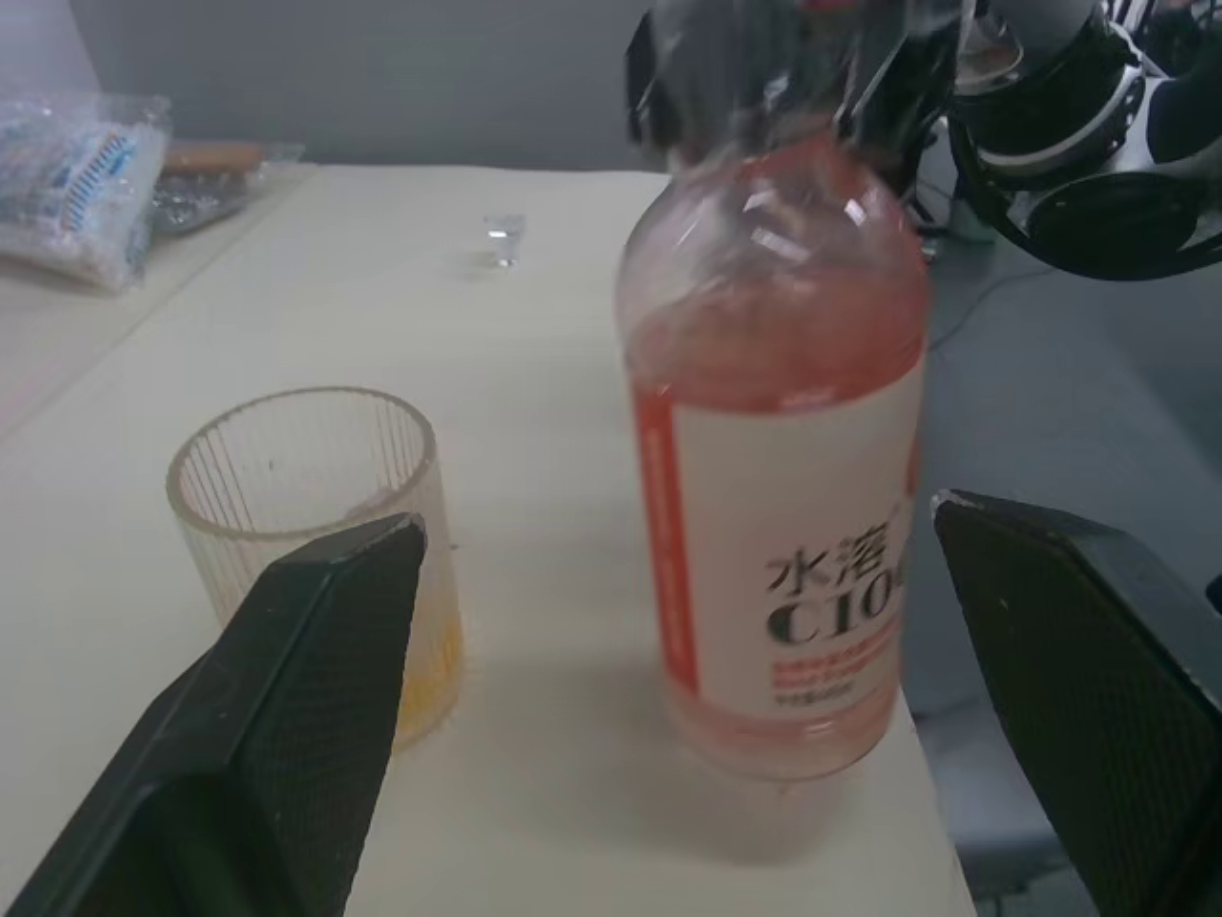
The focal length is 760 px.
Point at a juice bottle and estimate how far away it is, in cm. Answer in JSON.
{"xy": [774, 291], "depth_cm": 13.8}
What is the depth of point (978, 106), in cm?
30.2
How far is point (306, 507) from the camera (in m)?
0.23
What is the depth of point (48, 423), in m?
0.37
